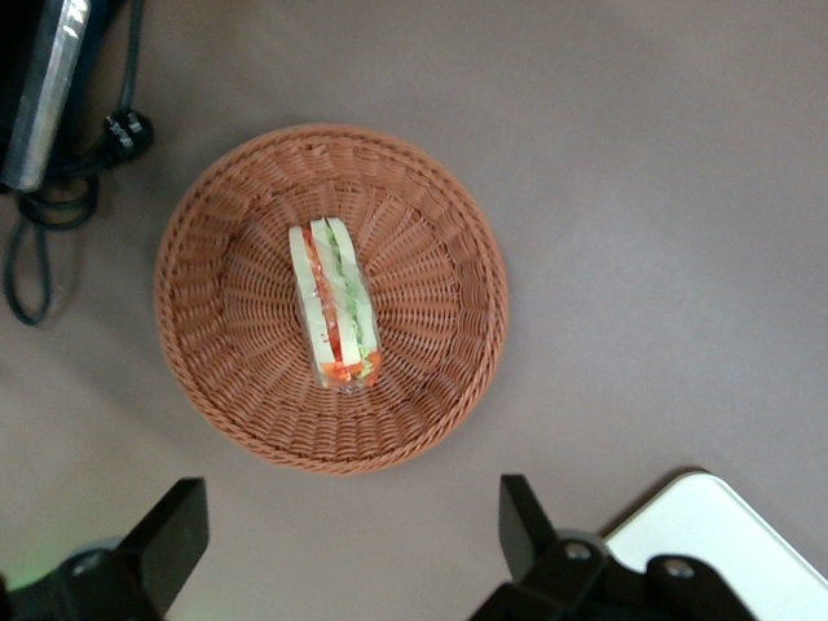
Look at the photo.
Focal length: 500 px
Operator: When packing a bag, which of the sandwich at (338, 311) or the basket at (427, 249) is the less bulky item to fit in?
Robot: the sandwich
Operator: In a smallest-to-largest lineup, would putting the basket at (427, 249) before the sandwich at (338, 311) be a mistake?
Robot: yes
